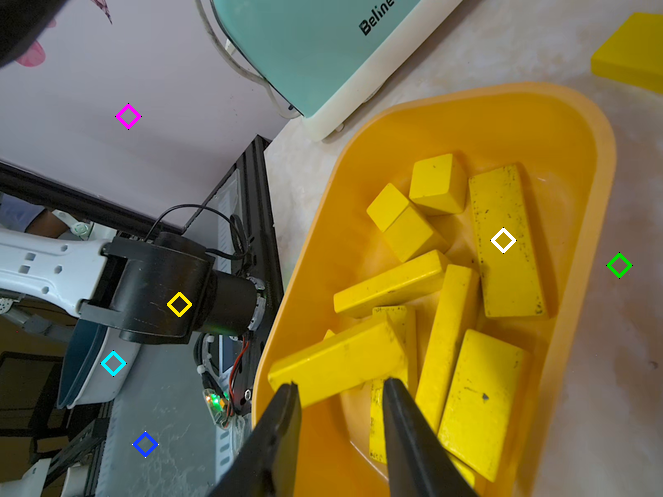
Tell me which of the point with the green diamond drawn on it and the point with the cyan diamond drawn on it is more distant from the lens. I'd go with the point with the cyan diamond drawn on it.
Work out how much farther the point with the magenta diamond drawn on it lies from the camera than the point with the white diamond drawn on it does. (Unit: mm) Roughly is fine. 290mm.
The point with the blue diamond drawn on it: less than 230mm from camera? no
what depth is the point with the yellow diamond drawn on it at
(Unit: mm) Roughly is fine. Maybe 239mm.
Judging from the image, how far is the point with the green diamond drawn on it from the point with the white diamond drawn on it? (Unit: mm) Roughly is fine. Roughly 54mm in a straight line.
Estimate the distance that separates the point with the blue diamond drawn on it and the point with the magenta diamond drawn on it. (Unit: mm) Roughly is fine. I'd say 477mm.
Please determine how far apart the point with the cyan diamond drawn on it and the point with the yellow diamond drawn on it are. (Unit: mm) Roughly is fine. ~433mm
